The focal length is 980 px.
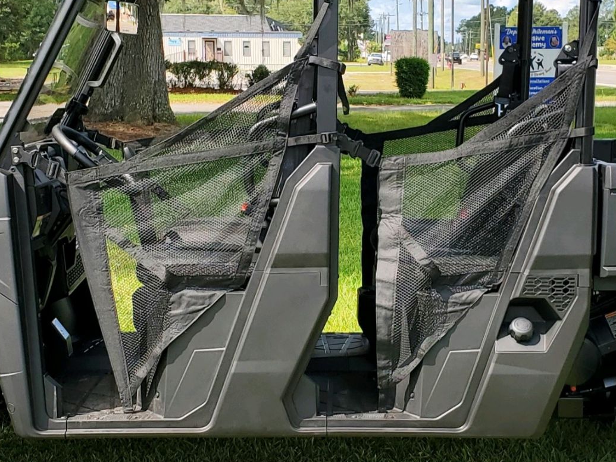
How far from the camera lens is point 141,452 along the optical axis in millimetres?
4008

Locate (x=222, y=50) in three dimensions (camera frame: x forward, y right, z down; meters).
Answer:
(22.62, -1.95, -4.14)

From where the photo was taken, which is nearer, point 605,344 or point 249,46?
point 605,344

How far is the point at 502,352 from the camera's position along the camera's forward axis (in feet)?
10.7

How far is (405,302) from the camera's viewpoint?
328cm

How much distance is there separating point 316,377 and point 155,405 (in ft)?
2.39

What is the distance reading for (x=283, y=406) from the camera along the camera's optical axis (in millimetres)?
3307

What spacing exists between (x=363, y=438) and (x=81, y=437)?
1.25m

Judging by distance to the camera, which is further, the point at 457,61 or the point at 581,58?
the point at 457,61

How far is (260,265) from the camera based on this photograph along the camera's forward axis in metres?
3.23

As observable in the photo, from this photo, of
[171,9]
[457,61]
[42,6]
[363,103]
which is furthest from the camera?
[42,6]

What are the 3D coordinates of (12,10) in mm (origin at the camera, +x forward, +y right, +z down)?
(65689, -19515, -14598)

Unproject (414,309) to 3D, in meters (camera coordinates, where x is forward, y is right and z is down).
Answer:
(3.28, 0.36, 0.26)

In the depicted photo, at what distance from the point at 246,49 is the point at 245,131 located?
15964 millimetres

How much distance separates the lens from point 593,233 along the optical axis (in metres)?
3.23

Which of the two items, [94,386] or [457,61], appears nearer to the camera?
[94,386]

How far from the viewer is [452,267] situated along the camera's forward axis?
3272 mm

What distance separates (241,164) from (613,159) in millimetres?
2070

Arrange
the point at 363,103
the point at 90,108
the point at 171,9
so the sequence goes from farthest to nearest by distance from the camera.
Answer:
the point at 171,9 > the point at 363,103 > the point at 90,108

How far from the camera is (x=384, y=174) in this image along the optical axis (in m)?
3.24

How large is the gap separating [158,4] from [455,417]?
478 centimetres

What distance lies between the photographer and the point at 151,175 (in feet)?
10.6

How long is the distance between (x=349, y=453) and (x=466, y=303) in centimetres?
107
